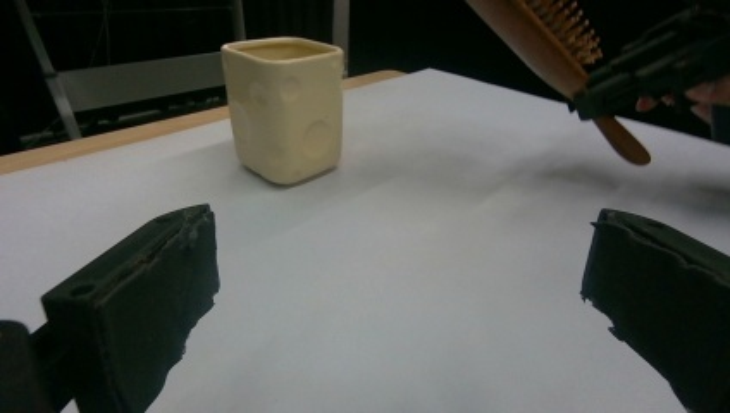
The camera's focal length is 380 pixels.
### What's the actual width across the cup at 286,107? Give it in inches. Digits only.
3.8

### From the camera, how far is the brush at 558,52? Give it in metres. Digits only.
0.284

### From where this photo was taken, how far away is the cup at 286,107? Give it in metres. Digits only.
0.291

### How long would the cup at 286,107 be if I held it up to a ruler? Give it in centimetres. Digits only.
14.0

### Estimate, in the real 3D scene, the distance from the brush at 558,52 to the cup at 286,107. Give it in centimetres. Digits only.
21.3

